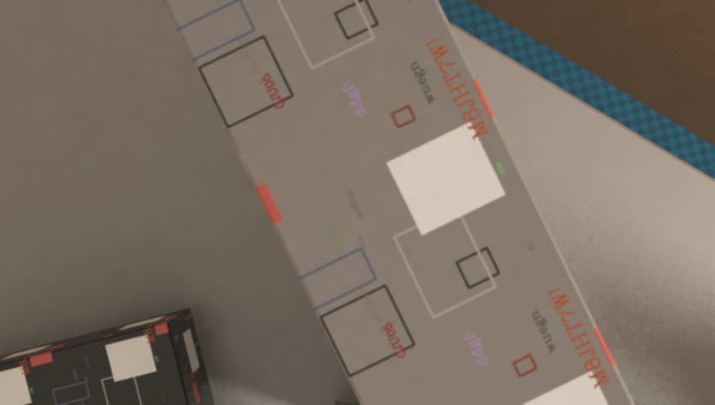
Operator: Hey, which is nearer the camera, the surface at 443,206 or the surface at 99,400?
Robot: It's the surface at 443,206.
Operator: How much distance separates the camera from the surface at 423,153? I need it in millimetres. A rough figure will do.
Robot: Approximately 180 millimetres.
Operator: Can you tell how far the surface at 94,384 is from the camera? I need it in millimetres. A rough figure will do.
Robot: Its depth is about 427 millimetres.
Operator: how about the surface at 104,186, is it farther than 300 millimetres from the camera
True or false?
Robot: true
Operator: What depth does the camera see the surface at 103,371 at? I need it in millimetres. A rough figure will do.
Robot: 427 millimetres from the camera.
